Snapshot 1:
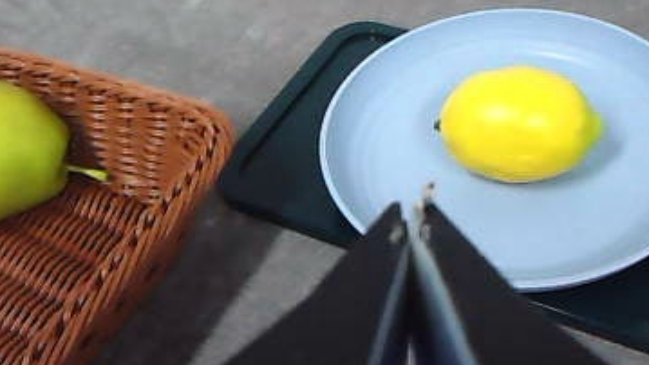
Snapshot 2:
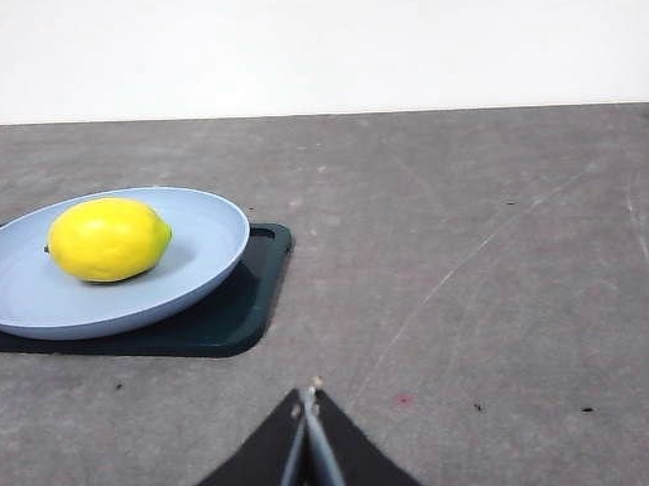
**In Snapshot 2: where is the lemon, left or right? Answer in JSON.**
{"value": "left"}

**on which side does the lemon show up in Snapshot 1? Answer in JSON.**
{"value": "right"}

